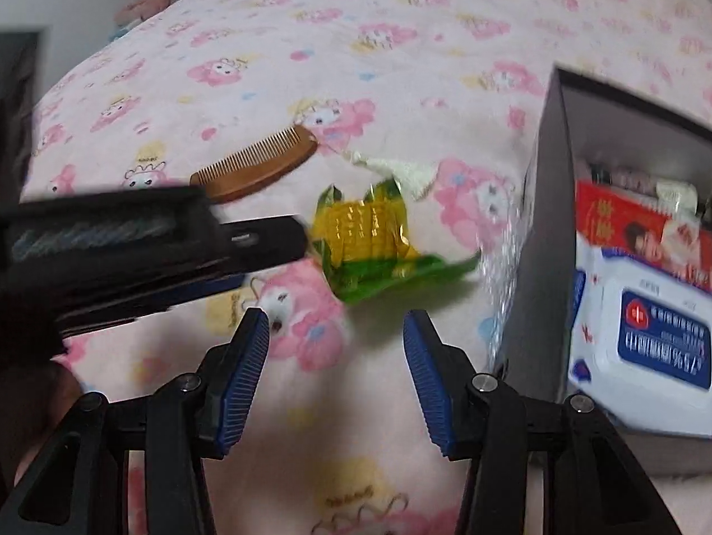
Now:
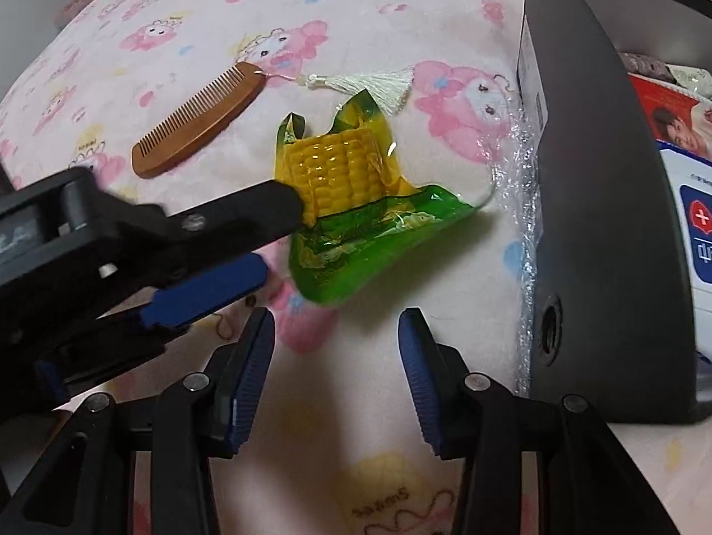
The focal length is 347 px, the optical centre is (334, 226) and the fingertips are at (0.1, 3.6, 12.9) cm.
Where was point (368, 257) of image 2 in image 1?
[375, 298]
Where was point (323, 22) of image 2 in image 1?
[372, 103]
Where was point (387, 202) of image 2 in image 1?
[396, 260]
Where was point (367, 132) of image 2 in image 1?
[389, 205]
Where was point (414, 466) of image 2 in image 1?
[381, 469]
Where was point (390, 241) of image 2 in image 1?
[394, 288]
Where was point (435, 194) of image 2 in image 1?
[434, 261]
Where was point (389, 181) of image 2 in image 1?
[400, 246]
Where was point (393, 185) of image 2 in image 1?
[403, 249]
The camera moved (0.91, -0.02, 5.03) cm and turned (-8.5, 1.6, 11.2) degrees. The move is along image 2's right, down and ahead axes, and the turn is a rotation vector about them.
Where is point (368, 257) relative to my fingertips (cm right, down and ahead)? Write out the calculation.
Match in image 1: (375, 298)
Lens distortion: too large to triangulate
Depth ≈ 13.5 cm
Right of the camera = (x − centre x) × depth ÷ focal length = (368 − 334) × 13.5 ÷ 347 = 1.3 cm
Down from the camera = (y − centre y) × depth ÷ focal length = (257 − 226) × 13.5 ÷ 347 = 1.2 cm
From the fingertips = (right, down, depth) − fingertips = (1.3, 1.2, 13.5) − (0.1, 3.6, 12.9) = (1.2, -2.4, 0.6) cm
Would closing now pinch that exact spot? no
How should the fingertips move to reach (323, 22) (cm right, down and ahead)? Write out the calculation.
Match in image 1: (372, 103)
Lens distortion: too large to triangulate
Depth ≈ 25.9 cm
Right of the camera ≈ -0.9 cm
Down from the camera ≈ -17.4 cm
From the fingertips = (right, down, depth) − fingertips = (-0.9, -17.4, 25.9) − (0.1, 3.6, 12.9) = (-1.0, -21.0, 13.0) cm
Would closing now pinch that exact spot? no
